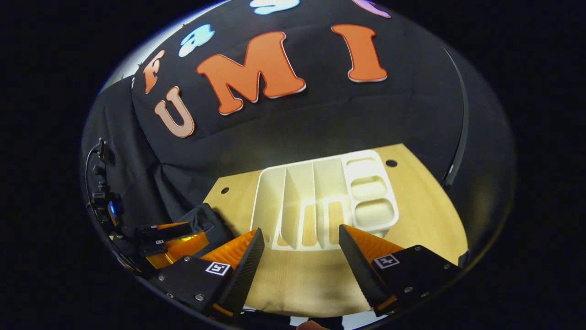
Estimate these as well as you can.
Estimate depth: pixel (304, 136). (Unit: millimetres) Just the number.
574
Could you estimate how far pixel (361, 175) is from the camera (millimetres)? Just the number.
314
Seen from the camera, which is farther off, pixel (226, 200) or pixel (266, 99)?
pixel (226, 200)
